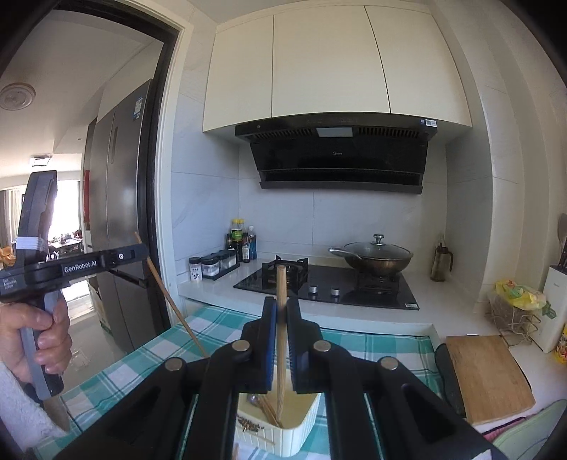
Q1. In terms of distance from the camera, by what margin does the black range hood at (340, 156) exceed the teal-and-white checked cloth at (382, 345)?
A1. 38.6 centimeters.

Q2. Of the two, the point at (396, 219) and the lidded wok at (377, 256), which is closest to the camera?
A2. The lidded wok at (377, 256).

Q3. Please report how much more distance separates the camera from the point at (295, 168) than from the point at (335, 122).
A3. 31.8 centimeters.

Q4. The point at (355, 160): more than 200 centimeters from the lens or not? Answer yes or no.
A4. No.

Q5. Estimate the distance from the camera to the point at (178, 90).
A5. 71.8 centimeters.

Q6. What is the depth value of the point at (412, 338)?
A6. 56.7 centimeters.

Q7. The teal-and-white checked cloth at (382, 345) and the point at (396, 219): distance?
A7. 74.0 centimeters.

